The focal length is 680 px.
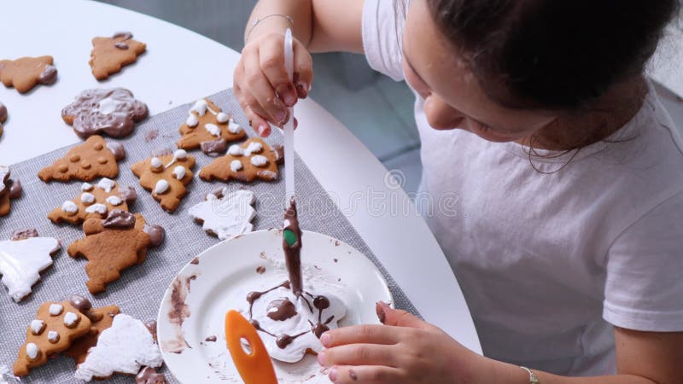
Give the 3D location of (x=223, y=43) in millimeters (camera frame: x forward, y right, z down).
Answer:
(2150, -375, -473)

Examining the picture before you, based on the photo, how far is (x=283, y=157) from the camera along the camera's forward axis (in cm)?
100

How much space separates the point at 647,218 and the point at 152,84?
2.56ft

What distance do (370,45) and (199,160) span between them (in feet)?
1.04

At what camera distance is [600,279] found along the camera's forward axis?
36.7 inches

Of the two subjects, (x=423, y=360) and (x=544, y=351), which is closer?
(x=423, y=360)

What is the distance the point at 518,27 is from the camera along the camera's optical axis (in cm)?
57

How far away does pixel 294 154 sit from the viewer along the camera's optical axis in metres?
1.02

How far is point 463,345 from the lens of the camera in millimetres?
791

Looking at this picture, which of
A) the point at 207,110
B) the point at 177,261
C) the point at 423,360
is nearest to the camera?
the point at 423,360

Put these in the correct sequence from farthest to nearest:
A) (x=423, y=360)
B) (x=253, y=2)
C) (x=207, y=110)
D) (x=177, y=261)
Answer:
1. (x=253, y=2)
2. (x=207, y=110)
3. (x=177, y=261)
4. (x=423, y=360)

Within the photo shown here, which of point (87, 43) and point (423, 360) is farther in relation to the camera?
point (87, 43)

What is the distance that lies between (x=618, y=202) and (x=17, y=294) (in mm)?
748

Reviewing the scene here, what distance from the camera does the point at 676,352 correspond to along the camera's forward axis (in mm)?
807

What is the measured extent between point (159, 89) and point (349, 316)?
540 millimetres

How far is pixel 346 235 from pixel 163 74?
18.1 inches

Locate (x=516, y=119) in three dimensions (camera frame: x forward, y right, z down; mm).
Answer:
(666, 172, -72)

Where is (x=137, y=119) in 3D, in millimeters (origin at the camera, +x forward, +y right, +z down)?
(1062, -319, -113)

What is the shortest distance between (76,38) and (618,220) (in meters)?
0.94

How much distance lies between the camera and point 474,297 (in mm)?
1090

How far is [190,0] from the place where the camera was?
207cm

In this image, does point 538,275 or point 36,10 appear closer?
point 538,275

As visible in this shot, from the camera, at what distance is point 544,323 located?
1067 millimetres
